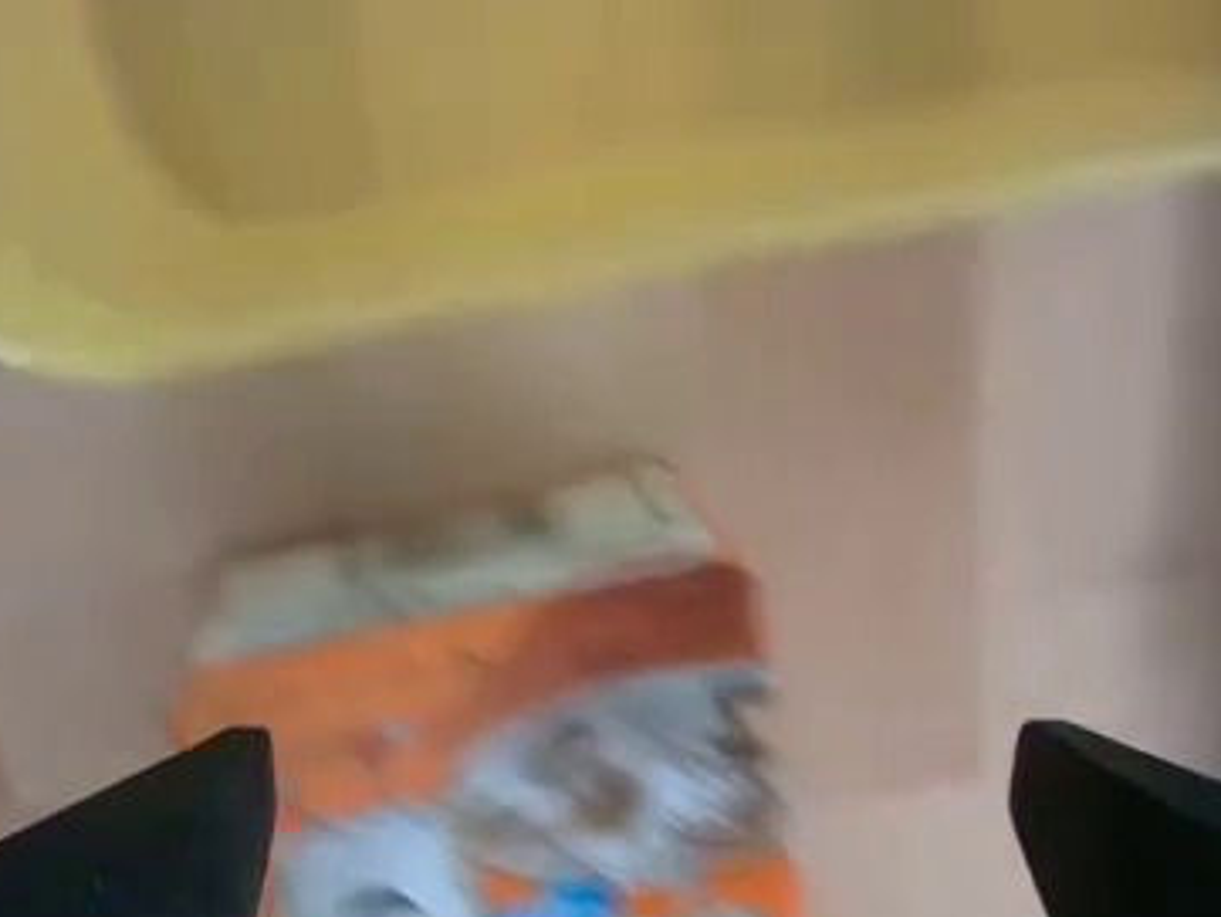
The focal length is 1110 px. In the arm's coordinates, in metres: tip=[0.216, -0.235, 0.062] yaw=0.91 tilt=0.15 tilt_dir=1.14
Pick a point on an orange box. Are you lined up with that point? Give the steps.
Orange box: at (505, 878)
Where the gripper would land: (619, 683)
Offset right in the image ≈ -0.014 m
Offset up in the image ≈ -0.028 m
Image right, in the arm's axes = (cos(yaw), sin(yaw)) = (cos(0.91), sin(0.91)) = (0.614, 0.790)
Image up, in the arm's axes = (-sin(yaw), cos(yaw)) = (-0.790, 0.614)
Move = offset right × image right + offset up × image up = -0.014 × (0.614, 0.790) + (-0.028) × (-0.790, 0.614) = (0.014, -0.028) m
Goal = tip + move = (0.216, -0.235) + (0.014, -0.028) = (0.230, -0.263) m
Length of the move = √(0.014² + (-0.028)²) = 0.031 m
Lined up (within 0.02 m)? 0.031 ≥ 0.02, so no
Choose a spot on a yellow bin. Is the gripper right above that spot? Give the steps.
Yellow bin: at (505, 133)
Where the gripper would land: (619, 683)
Offset right in the image ≈ -0.009 m
Offset up in the image ≈ 0.064 m
Image right, in the arm's axes = (cos(yaw), sin(yaw)) = (cos(0.91), sin(0.91)) = (0.614, 0.790)
Image up, in the arm's axes = (-sin(yaw), cos(yaw)) = (-0.790, 0.614)
Move = offset right × image right + offset up × image up = -0.009 × (0.614, 0.790) + 0.064 × (-0.790, 0.614) = (-0.056, 0.032) m
Goal = tip + move = (0.216, -0.235) + (-0.056, 0.032) = (0.160, -0.203) m
Length of the move = √((-0.056)² + 0.032²) = 0.064 m
Lined up (within 0.02 m)? 0.064 ≥ 0.02, so no
